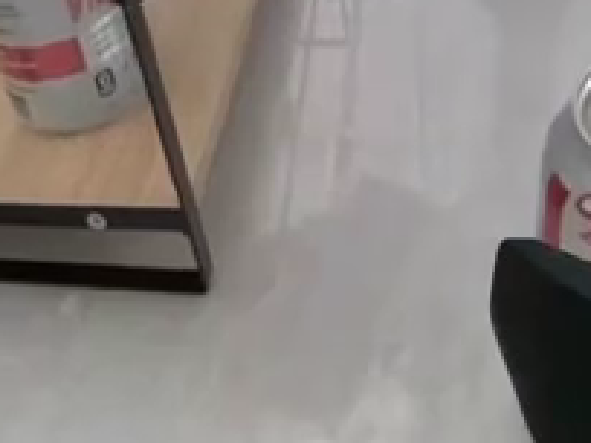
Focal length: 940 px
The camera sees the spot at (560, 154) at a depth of 24.0cm.
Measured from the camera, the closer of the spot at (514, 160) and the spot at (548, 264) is the spot at (548, 264).
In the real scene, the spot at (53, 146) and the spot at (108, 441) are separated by 11.8cm, point to point.
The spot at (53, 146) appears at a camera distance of 37.0cm.
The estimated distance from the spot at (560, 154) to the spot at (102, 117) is 19.4cm.
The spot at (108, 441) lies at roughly 33.1cm from the camera.
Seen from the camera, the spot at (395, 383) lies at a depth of 33.9cm.
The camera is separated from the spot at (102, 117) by 37.1cm.
